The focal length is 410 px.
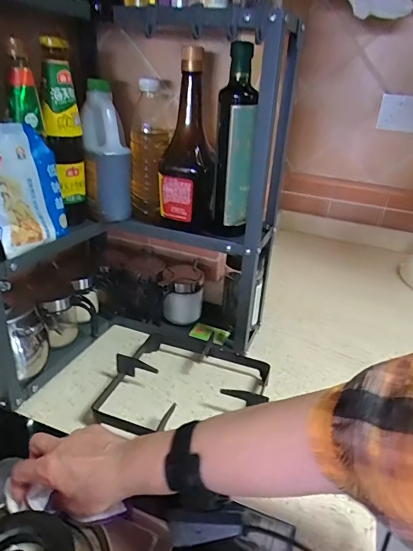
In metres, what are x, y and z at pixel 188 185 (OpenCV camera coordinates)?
(-0.028, -0.144, 0.657)

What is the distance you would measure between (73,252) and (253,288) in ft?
1.191

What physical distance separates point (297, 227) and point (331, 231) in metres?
0.108

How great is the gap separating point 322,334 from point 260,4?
21.46 inches

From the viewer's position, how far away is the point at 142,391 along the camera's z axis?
62.2 cm

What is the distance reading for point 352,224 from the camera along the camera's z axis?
4.205ft

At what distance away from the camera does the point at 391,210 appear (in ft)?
4.060

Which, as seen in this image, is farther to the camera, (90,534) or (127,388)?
(127,388)

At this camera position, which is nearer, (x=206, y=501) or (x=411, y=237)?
(x=206, y=501)

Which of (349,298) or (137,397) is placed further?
(349,298)

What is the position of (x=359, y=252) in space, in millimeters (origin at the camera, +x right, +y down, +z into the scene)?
(467, -70, 1262)

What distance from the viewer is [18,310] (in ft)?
1.961

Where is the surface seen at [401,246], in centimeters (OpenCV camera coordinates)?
(58.2, -8.8, 123.1)

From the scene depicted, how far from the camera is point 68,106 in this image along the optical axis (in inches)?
24.51

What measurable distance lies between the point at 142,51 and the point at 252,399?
0.607 m

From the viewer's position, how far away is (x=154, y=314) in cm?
78.1

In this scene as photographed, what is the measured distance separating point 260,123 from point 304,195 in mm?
731

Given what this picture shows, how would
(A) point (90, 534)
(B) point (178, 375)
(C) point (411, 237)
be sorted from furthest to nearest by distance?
1. (C) point (411, 237)
2. (B) point (178, 375)
3. (A) point (90, 534)

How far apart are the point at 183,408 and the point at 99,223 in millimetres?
350

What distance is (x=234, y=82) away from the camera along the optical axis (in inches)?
24.34

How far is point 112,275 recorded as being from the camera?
773 millimetres

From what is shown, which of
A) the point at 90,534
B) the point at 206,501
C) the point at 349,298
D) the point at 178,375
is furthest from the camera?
the point at 349,298

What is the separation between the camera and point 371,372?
28.1 centimetres
